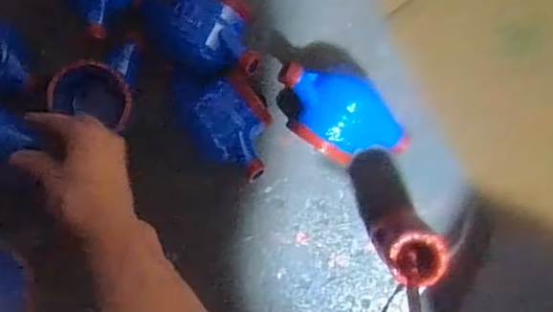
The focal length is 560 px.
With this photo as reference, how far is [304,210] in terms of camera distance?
63.1 cm

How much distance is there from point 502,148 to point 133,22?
1.325 feet

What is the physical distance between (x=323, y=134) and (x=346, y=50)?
110 mm

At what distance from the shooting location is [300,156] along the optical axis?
0.623 meters

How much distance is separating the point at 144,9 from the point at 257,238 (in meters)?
0.281

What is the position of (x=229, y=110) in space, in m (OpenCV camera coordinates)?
(-0.048, -0.046, 0.557)

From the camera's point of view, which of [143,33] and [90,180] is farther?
[143,33]

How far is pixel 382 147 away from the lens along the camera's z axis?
1.985ft

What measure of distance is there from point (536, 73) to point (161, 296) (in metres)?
0.391

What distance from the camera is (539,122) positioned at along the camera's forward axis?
0.509 metres

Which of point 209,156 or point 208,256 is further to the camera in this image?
point 208,256

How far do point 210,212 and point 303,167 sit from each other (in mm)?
118

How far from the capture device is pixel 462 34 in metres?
0.582

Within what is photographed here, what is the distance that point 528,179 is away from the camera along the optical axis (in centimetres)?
52.1

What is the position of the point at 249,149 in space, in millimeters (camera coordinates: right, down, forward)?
(-28, -6, 561)

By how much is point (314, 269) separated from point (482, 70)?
11.12 inches

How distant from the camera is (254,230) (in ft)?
2.075

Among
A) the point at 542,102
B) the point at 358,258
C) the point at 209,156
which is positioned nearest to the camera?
the point at 542,102

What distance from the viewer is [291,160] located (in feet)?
2.042

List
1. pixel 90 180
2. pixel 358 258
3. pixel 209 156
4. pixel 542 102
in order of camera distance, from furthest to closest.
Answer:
pixel 358 258
pixel 209 156
pixel 542 102
pixel 90 180

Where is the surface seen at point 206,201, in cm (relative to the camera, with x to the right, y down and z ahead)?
(-8.0, 5.2, 63.5)

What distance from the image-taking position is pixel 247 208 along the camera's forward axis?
0.629 metres

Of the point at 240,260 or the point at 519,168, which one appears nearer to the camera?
the point at 519,168
